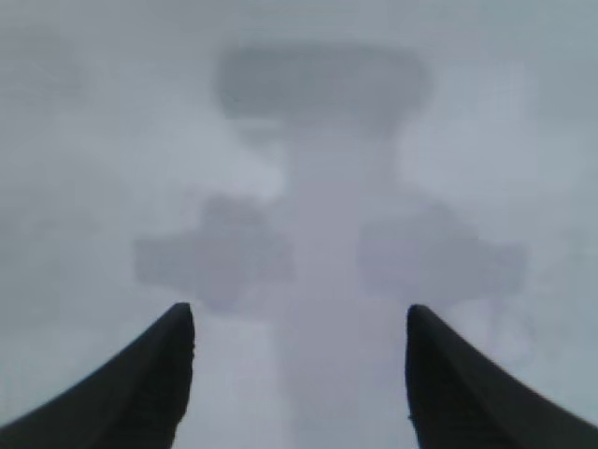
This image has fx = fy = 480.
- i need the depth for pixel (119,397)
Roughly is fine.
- 8cm
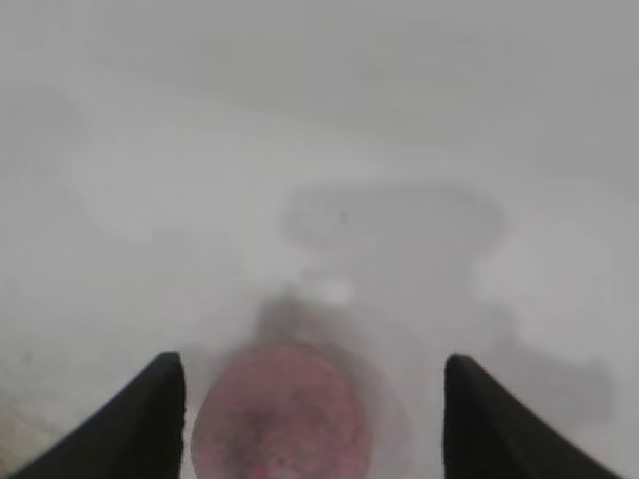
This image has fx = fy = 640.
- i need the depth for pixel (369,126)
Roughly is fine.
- 24cm
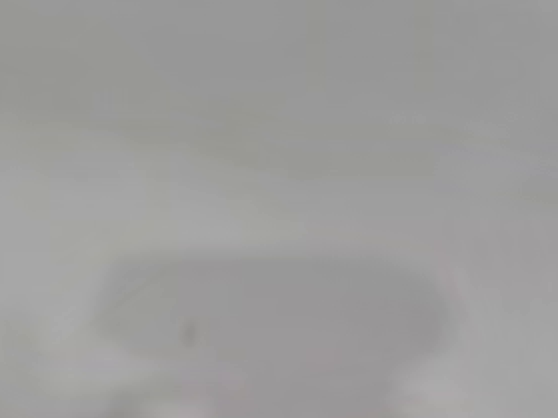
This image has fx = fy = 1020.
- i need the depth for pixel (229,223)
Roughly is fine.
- 25cm
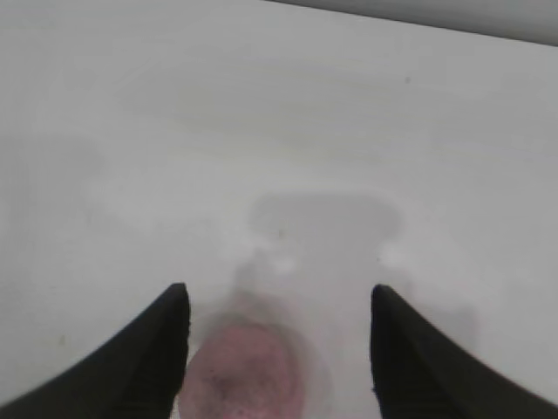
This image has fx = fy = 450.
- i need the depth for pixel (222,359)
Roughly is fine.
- 21cm
